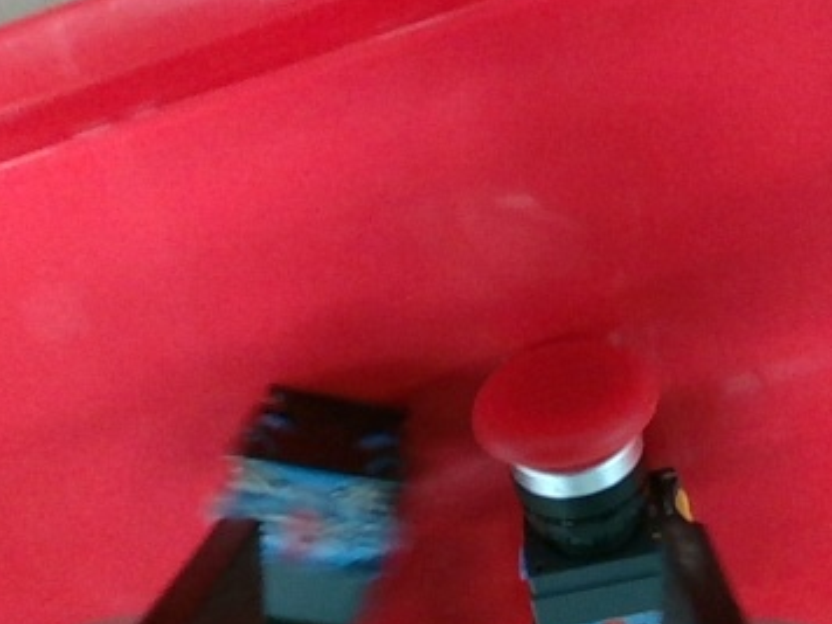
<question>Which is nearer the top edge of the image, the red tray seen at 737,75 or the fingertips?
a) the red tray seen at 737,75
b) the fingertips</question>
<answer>a</answer>
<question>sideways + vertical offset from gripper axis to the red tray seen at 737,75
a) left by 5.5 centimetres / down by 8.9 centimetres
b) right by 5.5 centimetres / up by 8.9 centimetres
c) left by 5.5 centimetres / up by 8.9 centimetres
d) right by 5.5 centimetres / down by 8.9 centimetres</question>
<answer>b</answer>
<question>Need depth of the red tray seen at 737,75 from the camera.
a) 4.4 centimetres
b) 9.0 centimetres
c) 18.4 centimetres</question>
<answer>c</answer>
